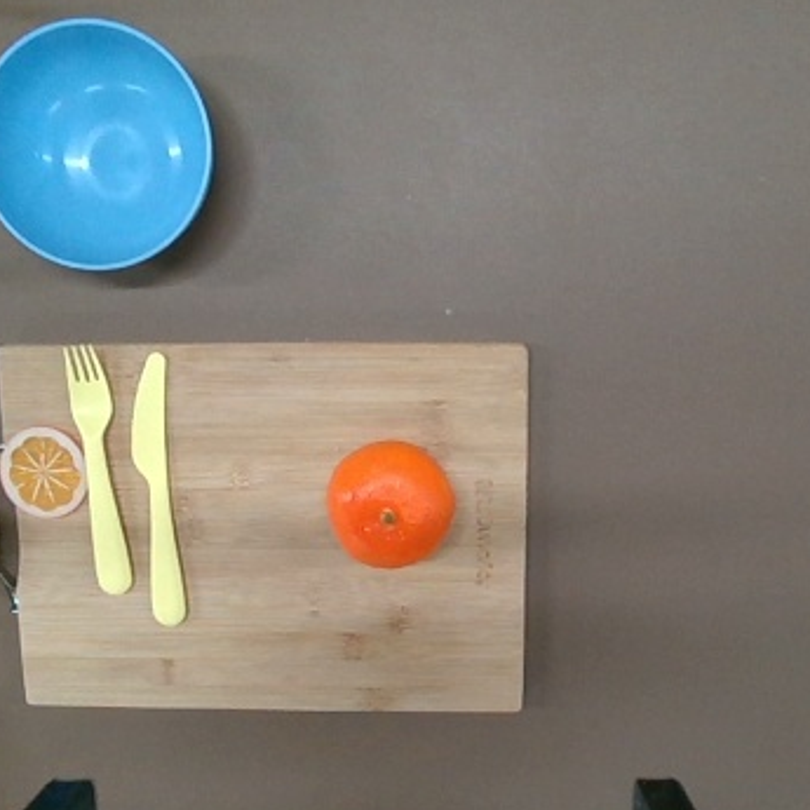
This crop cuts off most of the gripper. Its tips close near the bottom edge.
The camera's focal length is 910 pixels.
Please estimate how far the orange at <388, 498> lies ahead of the gripper tips along its pointing axis.
[A] 357 millimeters
[B] 676 millimeters
[C] 1278 millimeters
[D] 2417 millimeters
[A]
In the wrist camera's image, what's the vertical gap between the orange at <388, 498> and the gripper's pointing direction?
7 millimeters up
